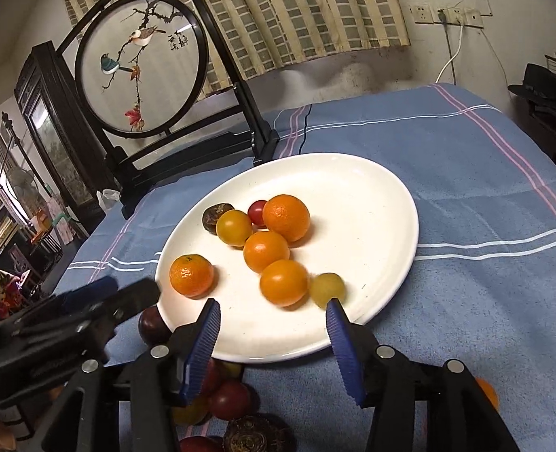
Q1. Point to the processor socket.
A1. I can't spot any processor socket.

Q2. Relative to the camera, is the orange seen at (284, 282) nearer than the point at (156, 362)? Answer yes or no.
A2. no

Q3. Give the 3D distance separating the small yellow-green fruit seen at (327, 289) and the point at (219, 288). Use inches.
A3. 4.3 inches

